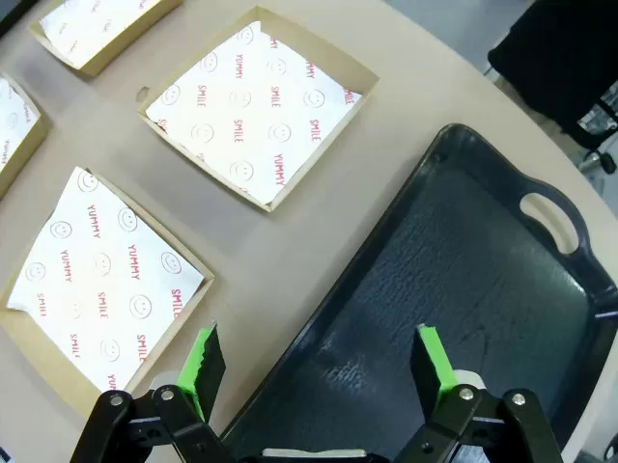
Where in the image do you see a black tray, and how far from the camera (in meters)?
(463, 281), 0.265 meters

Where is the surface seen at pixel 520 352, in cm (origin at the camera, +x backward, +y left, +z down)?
(-26.3, -18.9, 10.2)

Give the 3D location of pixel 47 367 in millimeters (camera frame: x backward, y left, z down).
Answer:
(-214, 212, 104)

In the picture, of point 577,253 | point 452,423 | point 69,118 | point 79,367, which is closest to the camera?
point 452,423

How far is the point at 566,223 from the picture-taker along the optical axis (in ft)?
0.935

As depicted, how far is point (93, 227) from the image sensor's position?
0.768 feet

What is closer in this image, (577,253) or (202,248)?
(202,248)

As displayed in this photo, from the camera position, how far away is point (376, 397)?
9.46 inches

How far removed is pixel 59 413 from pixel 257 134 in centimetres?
28.4

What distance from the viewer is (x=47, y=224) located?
211 millimetres

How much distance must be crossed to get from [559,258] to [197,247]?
332 millimetres

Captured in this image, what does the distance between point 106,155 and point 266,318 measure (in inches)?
7.29

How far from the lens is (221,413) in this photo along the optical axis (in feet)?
0.753

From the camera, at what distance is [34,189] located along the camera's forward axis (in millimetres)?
235

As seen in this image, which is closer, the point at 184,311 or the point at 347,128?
the point at 184,311

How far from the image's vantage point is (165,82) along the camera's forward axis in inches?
9.35

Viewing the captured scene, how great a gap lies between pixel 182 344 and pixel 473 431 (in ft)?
0.678

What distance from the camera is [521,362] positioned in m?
0.261
